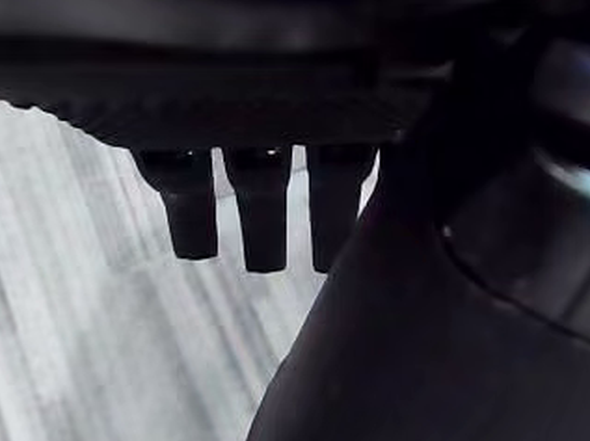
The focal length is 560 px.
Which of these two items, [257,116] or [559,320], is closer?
[559,320]

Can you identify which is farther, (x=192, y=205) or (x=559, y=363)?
(x=192, y=205)

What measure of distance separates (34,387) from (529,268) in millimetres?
627

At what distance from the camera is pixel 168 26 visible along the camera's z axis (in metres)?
0.06

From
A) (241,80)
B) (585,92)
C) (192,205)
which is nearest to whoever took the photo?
(585,92)

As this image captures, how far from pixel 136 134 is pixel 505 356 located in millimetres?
64

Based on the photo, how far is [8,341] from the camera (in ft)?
1.93

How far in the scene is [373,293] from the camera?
66 millimetres

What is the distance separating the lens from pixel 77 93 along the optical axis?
0.232 feet

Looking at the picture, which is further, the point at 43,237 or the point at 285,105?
the point at 43,237

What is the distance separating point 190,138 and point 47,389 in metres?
0.57

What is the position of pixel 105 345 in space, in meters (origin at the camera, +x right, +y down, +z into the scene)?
(-0.199, 0.133, 0.596)

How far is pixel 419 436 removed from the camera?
0.213ft

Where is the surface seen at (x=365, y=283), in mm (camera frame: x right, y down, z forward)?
(9, 8, 67)

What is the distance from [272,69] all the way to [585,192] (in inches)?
1.43

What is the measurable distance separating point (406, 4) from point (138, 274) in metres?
0.59

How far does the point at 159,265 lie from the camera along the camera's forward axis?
615 mm

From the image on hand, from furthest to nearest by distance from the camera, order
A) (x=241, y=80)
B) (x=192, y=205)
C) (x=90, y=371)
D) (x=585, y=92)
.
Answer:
1. (x=90, y=371)
2. (x=192, y=205)
3. (x=241, y=80)
4. (x=585, y=92)

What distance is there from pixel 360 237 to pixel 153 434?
0.58 metres

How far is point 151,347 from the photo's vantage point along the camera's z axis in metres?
0.60

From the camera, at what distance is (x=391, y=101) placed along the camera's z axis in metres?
0.07

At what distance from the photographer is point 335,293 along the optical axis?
0.248ft

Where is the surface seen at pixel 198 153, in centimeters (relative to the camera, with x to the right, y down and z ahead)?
(-2.0, -1.4, 11.9)
